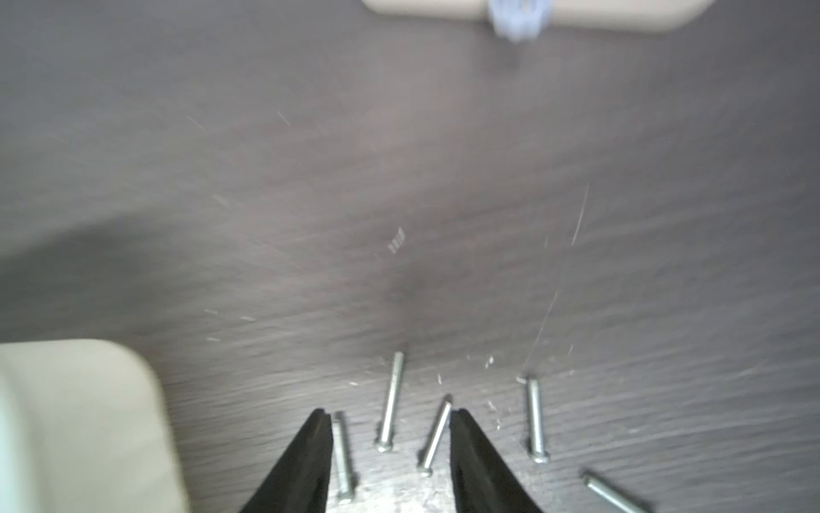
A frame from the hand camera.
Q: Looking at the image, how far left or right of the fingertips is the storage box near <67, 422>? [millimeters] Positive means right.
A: -179
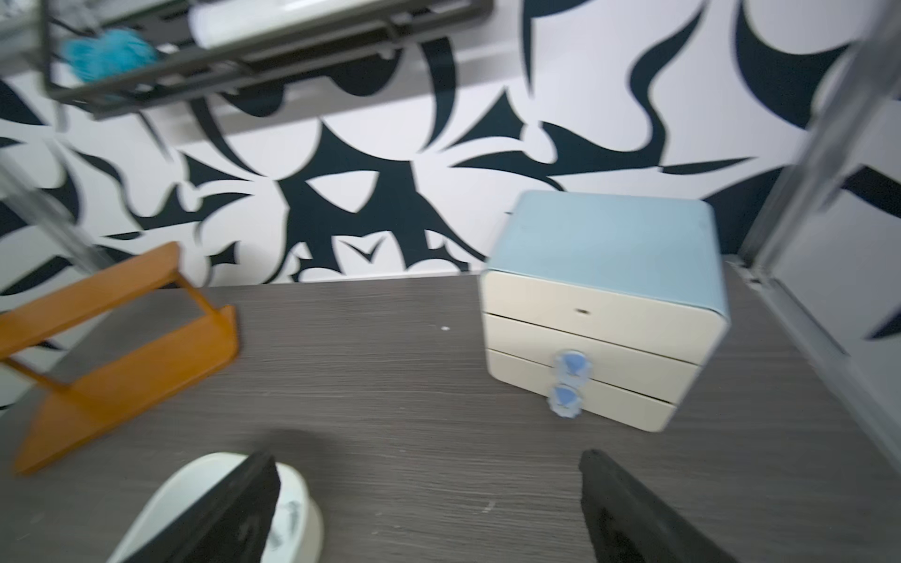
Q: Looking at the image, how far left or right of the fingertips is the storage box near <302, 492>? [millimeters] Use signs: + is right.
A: -118
